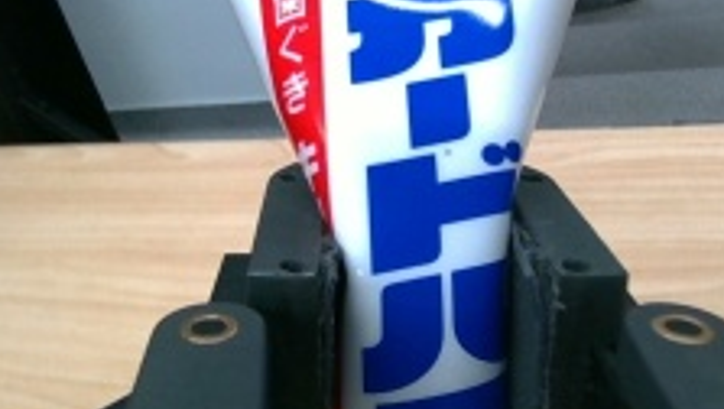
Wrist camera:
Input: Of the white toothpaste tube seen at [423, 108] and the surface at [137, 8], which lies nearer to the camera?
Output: The nearer one is the white toothpaste tube seen at [423, 108].
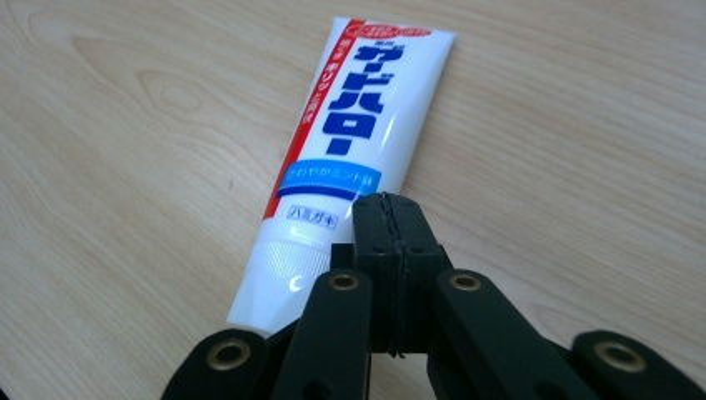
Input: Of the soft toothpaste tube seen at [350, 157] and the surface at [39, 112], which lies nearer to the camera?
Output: The nearer one is the soft toothpaste tube seen at [350, 157].
